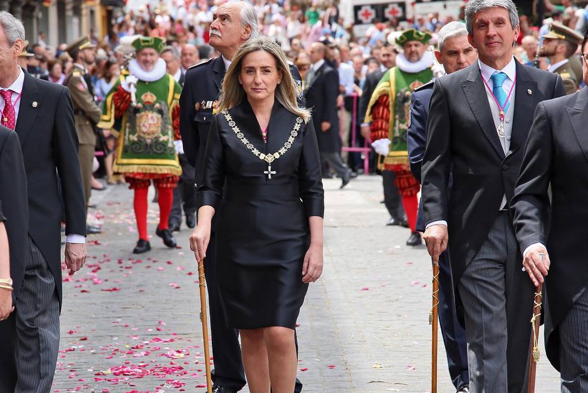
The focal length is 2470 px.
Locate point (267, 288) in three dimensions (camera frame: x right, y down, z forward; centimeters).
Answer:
(-12, 40, 1076)

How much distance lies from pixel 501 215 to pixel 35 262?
216 cm

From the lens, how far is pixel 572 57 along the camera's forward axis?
24289 mm

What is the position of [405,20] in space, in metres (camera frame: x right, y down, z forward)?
(3.23, -5.10, 71.67)

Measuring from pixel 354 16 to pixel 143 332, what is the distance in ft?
174

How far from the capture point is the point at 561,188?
9837mm

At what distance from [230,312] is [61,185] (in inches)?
54.1

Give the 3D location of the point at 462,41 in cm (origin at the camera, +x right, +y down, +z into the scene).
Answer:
(97, -89, 1413)

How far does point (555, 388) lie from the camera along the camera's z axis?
13.9 m

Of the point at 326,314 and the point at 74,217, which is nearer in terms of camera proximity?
the point at 74,217

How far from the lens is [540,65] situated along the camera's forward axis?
26569 millimetres

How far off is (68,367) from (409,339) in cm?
256

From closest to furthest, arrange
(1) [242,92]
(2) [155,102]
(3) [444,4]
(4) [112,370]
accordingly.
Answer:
(1) [242,92] → (4) [112,370] → (2) [155,102] → (3) [444,4]

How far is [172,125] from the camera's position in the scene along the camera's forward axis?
25384 mm

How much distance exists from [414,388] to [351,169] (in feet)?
96.8

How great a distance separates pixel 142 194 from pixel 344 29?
157ft

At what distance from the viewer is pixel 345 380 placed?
14277mm

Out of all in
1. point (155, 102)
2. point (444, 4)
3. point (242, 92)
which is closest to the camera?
point (242, 92)

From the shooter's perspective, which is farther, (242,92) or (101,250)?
(101,250)

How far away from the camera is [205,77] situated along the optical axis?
13.6 m

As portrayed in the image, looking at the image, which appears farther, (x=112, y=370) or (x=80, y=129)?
(x=80, y=129)

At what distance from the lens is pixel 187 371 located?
48.8ft

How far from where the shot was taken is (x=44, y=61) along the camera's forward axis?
40.8m
